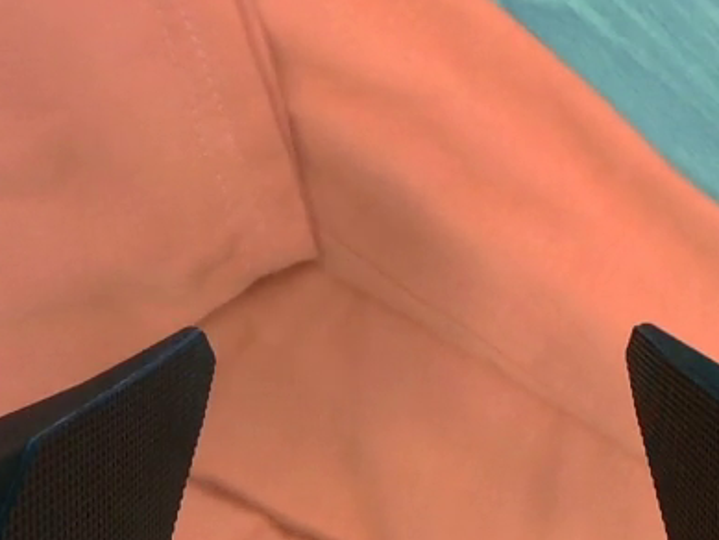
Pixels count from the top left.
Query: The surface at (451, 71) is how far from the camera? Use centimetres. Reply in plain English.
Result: From the viewpoint of this photo, the surface at (451, 71) is 19.8 centimetres away.
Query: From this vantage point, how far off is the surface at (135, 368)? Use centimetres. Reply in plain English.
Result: The distance from the camera to the surface at (135, 368) is 12.6 centimetres.
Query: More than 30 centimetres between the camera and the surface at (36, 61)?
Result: no
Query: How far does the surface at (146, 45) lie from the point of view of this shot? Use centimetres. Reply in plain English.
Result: The surface at (146, 45) is at a depth of 18.1 centimetres.
